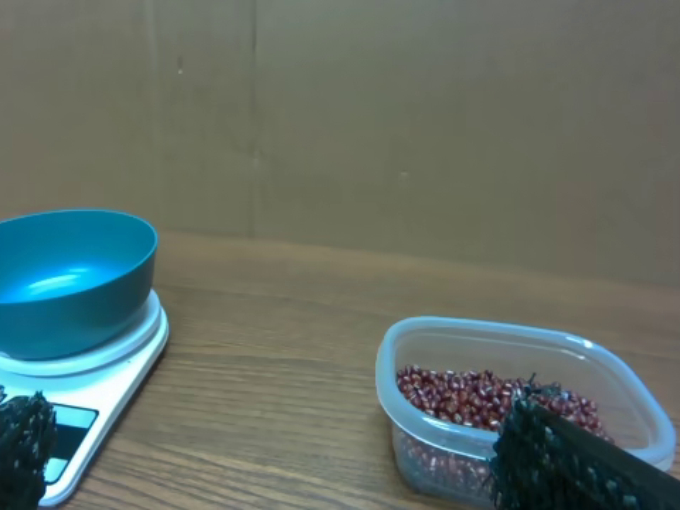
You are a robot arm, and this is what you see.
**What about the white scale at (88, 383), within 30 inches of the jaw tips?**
Yes

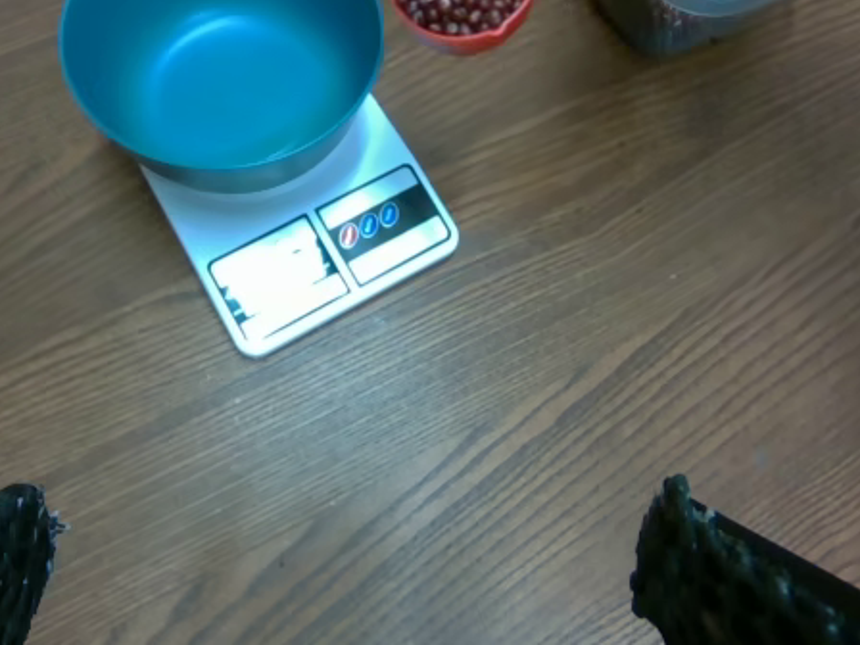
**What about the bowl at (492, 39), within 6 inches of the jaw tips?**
No

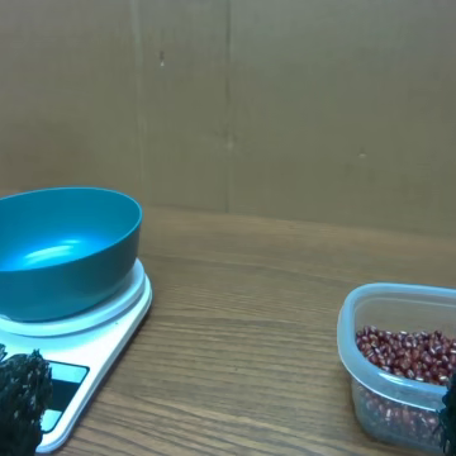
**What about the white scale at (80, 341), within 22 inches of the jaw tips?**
Yes

